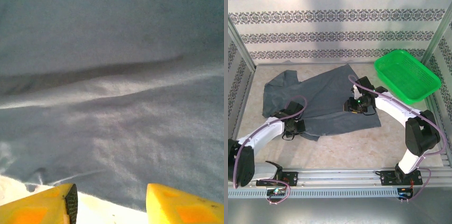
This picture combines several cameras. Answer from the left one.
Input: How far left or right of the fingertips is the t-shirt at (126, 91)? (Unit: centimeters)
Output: right by 1.5
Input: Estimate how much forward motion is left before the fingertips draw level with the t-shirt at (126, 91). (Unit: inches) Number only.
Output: 4.5
